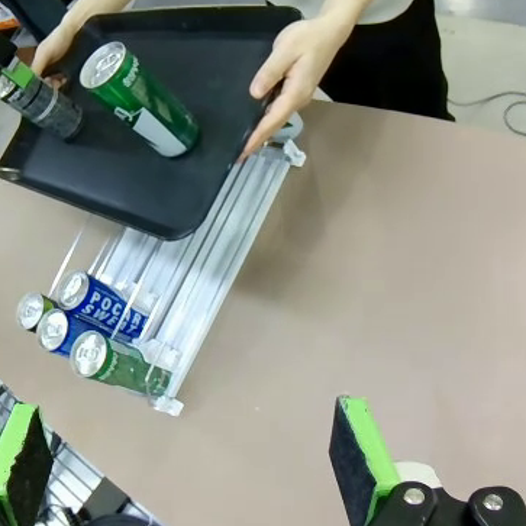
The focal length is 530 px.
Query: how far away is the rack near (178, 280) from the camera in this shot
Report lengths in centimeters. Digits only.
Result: 71.1
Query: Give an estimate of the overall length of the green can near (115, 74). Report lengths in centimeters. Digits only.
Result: 14.1
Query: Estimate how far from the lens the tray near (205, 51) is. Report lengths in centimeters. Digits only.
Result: 60.9
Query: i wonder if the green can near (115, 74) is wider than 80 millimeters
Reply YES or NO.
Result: NO.
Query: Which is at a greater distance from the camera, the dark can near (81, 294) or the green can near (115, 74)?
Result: dark can
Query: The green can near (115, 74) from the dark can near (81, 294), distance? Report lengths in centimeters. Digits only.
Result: 26.1
